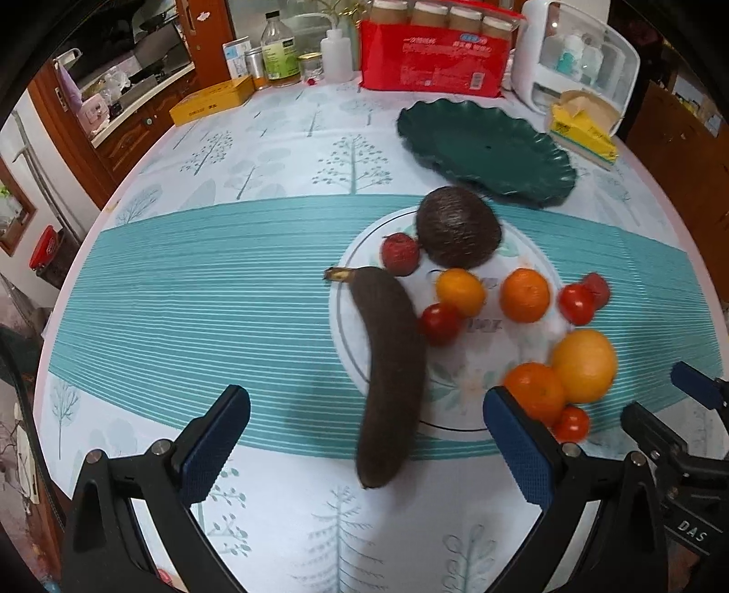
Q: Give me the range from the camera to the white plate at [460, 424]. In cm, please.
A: ~16.3 centimeters
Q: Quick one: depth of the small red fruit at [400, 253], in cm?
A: ~19.6 centimeters
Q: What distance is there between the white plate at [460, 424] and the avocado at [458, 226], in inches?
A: ~5.1 inches
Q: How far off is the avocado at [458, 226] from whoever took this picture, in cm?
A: ~17.6 centimeters
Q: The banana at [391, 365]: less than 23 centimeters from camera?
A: Yes
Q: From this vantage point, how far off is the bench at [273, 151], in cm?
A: ~31.2 centimeters
